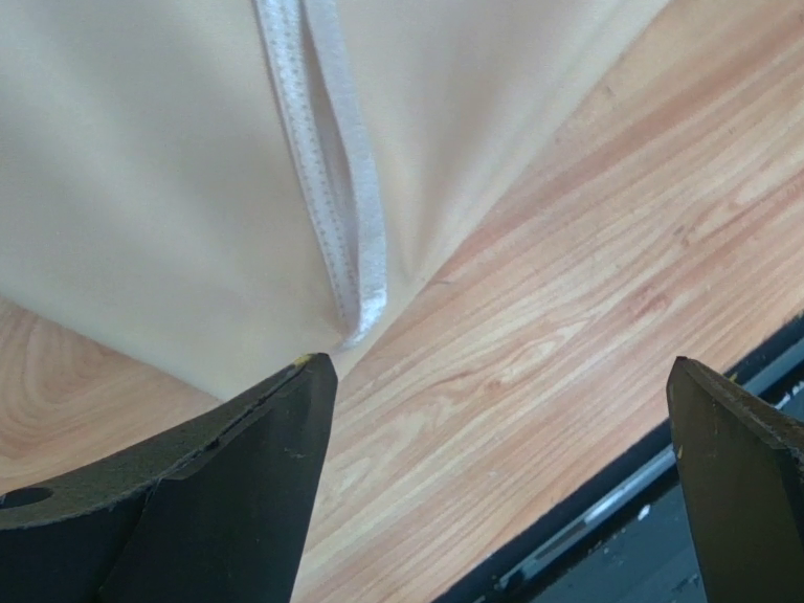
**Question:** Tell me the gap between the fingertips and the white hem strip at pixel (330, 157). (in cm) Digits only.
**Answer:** 8.9

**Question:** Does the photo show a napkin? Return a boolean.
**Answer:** True

